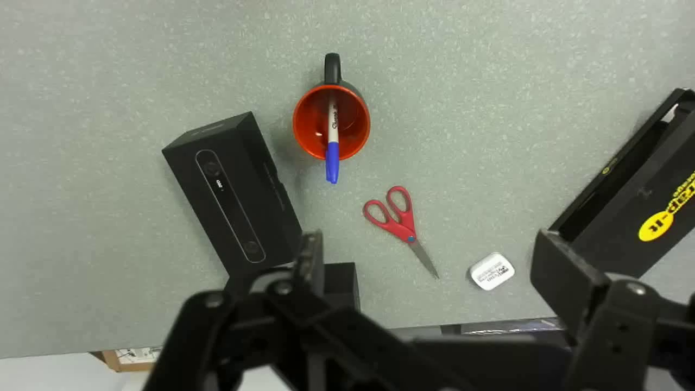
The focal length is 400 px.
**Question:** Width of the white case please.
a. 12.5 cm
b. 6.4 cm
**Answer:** b

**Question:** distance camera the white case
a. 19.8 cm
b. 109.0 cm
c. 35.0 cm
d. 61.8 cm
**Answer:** d

